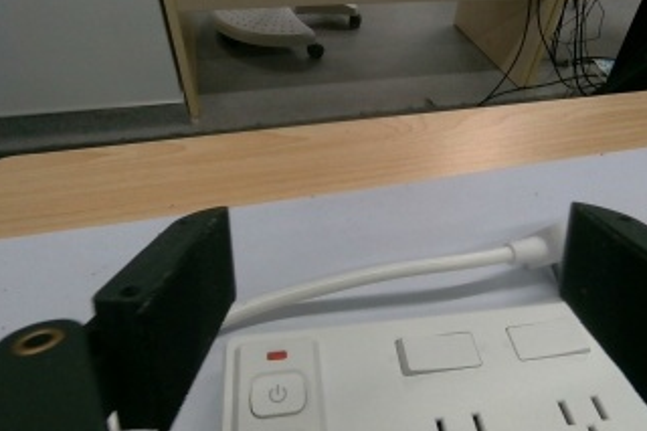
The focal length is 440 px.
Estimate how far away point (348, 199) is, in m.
0.25
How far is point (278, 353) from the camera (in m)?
0.15
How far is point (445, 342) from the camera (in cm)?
16.3
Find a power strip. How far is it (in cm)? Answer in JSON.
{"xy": [492, 379], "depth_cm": 15.6}
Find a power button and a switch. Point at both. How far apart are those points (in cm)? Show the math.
Power button: at (278, 391), depth ≈ 14.5 cm
Switch: at (441, 351), depth ≈ 16.1 cm
Gap in the image plane ≈ 5.8 cm
Depth gap = 16.1 - 14.5 = 1.6 cm
Total distance = √(gap in the image plane² + depth gap²) = √(5.8² + 1.6²) = 6.0 cm
